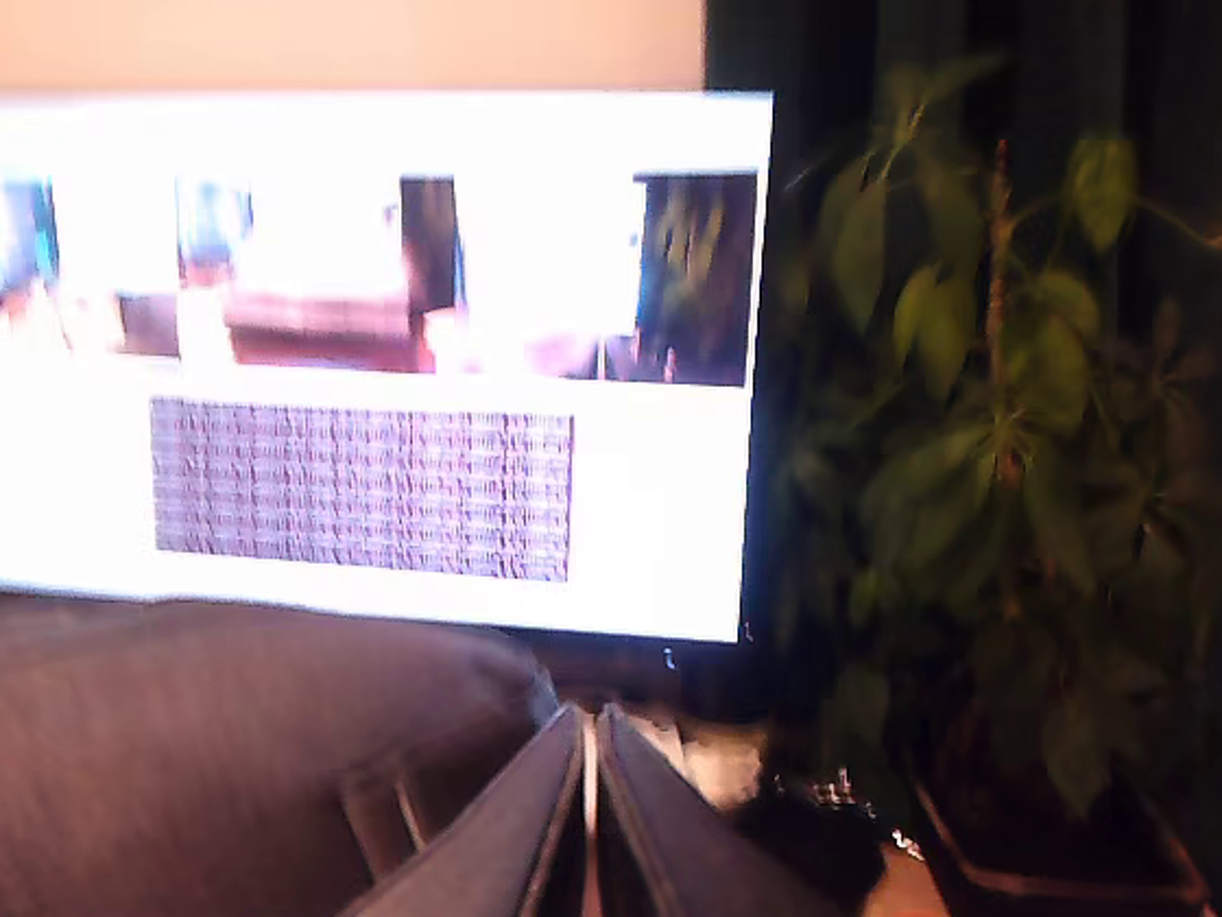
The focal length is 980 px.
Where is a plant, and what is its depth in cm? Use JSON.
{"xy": [1002, 496], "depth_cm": 50.6}
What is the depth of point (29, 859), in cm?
25.1
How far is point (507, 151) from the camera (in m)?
0.566
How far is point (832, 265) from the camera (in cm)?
54.5
